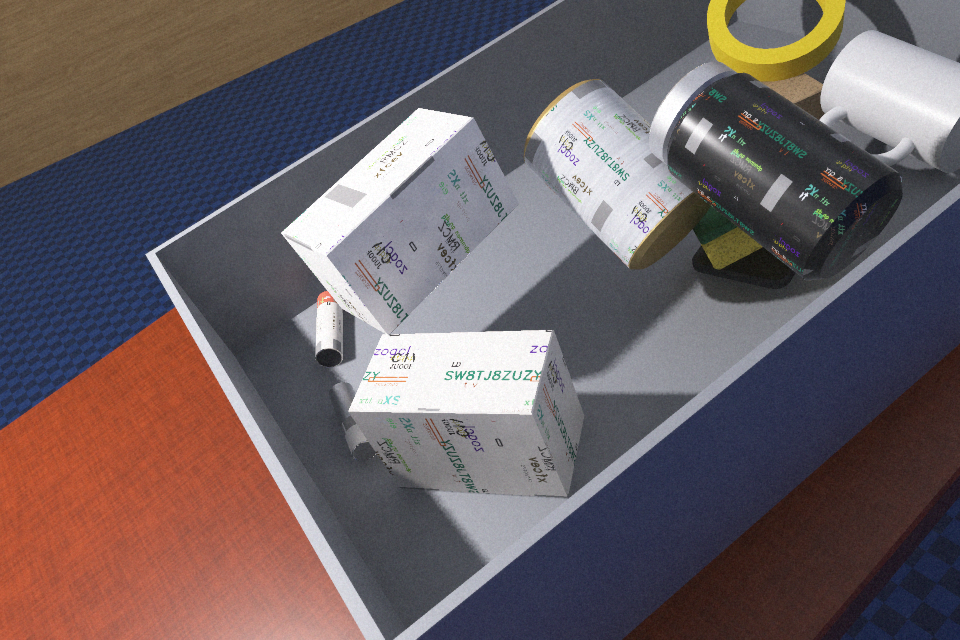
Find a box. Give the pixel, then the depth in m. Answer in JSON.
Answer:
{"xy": [472, 412], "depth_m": 0.425}

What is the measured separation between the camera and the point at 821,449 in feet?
1.396

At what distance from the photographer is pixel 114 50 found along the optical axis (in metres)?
2.829

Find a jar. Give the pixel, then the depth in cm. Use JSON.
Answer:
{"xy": [774, 170], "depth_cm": 39.7}

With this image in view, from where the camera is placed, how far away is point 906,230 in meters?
0.374

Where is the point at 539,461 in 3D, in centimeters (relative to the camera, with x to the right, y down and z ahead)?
(3.3, 8.0, 44.4)

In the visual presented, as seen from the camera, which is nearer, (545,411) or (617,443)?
(545,411)

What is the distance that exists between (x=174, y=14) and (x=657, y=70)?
8.395ft

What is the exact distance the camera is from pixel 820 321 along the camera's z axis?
360 millimetres

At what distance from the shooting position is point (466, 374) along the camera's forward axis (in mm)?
446

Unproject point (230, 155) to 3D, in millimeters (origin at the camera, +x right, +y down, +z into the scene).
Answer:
(-808, -533, 2553)

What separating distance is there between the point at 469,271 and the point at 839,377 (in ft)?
1.049

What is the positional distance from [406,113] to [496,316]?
0.187 m

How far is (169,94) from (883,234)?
2947mm

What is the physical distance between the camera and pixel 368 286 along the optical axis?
0.470 meters

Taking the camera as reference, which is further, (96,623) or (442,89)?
(442,89)

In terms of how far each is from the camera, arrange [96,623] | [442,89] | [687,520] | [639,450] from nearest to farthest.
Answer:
[639,450]
[687,520]
[96,623]
[442,89]

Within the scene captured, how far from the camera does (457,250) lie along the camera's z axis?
0.504m

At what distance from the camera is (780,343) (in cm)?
35.0
